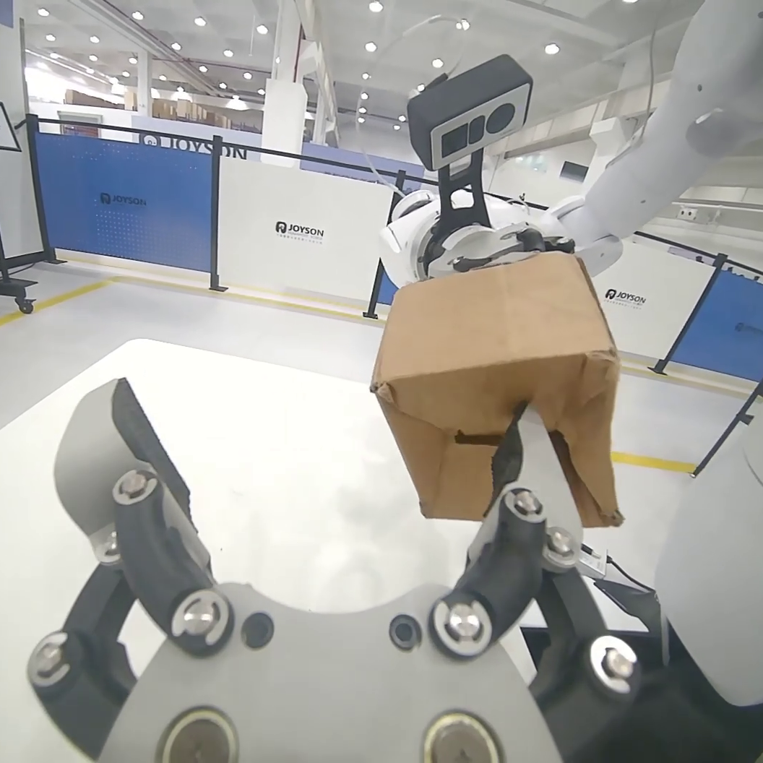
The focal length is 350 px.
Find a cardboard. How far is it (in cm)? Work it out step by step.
Pixel: (472, 345)
Opposite edges: (375, 393), (616, 389)
Size in the image = √((616 - 375)² + (393 - 389)²) = 241 px
Real size ≈ 7.7 cm
Distance from the camera = focal length × real size / size in the image = 350 × 7.7 / 241 = 11.2 cm
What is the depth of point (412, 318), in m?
0.142
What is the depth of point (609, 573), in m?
1.086
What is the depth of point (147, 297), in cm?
263.8
